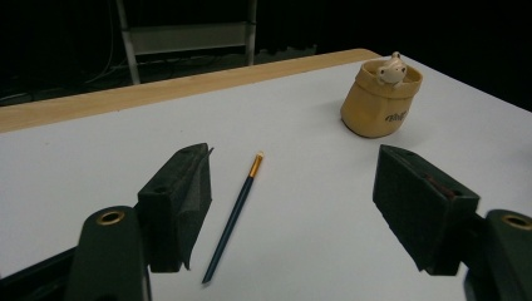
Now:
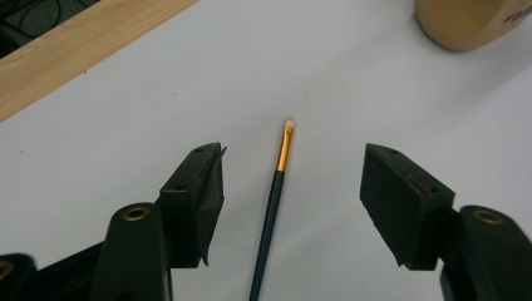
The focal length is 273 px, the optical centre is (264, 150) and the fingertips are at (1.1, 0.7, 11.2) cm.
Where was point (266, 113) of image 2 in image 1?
[244, 148]
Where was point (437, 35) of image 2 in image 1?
[353, 127]
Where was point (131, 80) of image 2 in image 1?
[151, 120]
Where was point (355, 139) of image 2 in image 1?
[306, 173]
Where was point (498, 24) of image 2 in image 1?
[383, 120]
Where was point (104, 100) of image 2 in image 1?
[127, 127]
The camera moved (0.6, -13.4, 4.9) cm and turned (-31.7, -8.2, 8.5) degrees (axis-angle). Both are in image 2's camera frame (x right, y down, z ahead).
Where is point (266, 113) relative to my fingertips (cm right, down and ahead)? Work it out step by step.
In image 1: (244, 148)
Lens distortion: small
Without the rotation = (244, 148) rotated by (31.7, 8.2, -8.5) degrees = (271, -20)
Disparity in y = -20 - 113 = -133 px
Pixels from centre = -20 - 150 = -170 px
Depth = (focal length * move down - pixels from centre * move ahead) / disparity = (273 * (-13.4) - (-170) * 4.9) / (-133) = (-3658.2 - (-833)) / (-133) = -2825.2 / (-133) = 21.2 cm
Right of the camera = (x - centre x) * depth / focal length = (266 - 264) * 21.2 / 273 = 0.2 cm
Down from the camera = (y - centre y) * depth / focal length = (113 - 150) * 21.2 / 273 = -2.9 cm
Offset = (right, down, depth) - fingertips = (0.2, -2.9, 21.2) - (1.1, 0.7, 11.2) = (-0.9, -3.6, 10.0) cm
Between the fingers? no
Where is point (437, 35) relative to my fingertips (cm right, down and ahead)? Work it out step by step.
In image 1: (353, 127)
Lens distortion: small
Without the rotation = (353, 127) rotated by (31.7, 8.2, -8.5) degrees = (411, -84)
Disparity in y = -84 - 35 = -119 px
Pixels from centre = -84 - 150 = -234 px
Depth = (focal length * move down - pixels from centre * move ahead) / disparity = (273 * (-13.4) - (-234) * 4.9) / (-119) = (-3658.2 - (-1146.6)) / (-119) = -2511.6 / (-119) = 21.1 cm
Right of the camera: about 13.5 cm
Down from the camera: about -9.0 cm
Offset = (right, down, depth) - fingertips = (13.5, -9.0, 21.1) - (1.1, 0.7, 11.2) = (12.4, -9.7, 9.9) cm
Between the fingers? no
